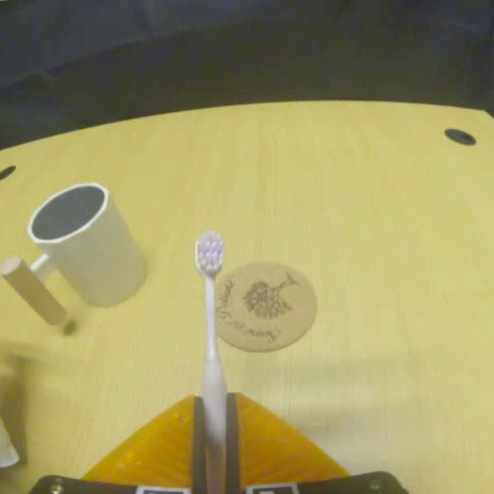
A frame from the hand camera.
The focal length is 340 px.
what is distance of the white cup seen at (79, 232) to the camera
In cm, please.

Approx. 23.9 centimetres

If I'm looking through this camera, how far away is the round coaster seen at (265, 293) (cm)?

Approx. 30.2 centimetres

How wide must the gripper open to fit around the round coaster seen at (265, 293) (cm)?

Approx. 9.0 centimetres

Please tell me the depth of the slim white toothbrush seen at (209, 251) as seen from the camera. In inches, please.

Approx. 6.6 inches

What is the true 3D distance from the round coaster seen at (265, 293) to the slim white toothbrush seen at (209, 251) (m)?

Approx. 0.149 metres

